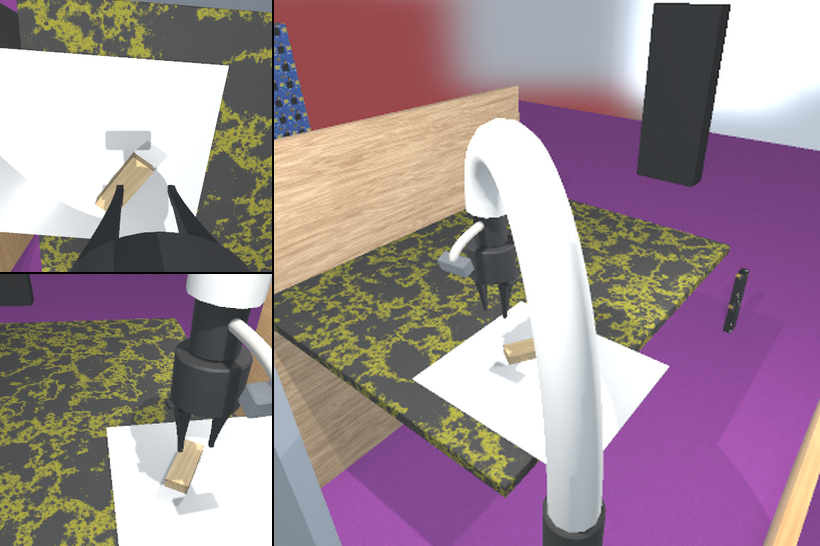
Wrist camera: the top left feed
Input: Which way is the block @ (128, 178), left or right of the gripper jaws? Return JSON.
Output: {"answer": "left"}
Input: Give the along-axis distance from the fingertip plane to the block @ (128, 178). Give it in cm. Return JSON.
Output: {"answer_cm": 11.3}
